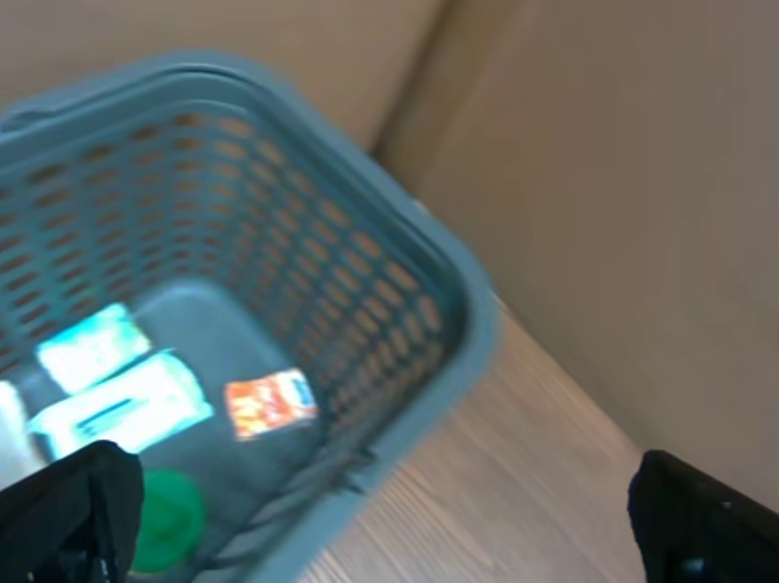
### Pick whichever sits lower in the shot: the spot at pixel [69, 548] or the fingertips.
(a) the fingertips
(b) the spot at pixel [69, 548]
(b) the spot at pixel [69, 548]

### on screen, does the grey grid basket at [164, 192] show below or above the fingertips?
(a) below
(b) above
(b) above

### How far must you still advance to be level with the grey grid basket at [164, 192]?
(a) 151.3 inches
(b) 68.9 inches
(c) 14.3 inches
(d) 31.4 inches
(c) 14.3 inches

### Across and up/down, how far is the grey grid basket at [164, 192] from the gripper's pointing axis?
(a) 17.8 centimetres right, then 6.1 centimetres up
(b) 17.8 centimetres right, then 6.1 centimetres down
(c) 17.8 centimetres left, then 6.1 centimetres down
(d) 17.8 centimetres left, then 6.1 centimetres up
(c) 17.8 centimetres left, then 6.1 centimetres down

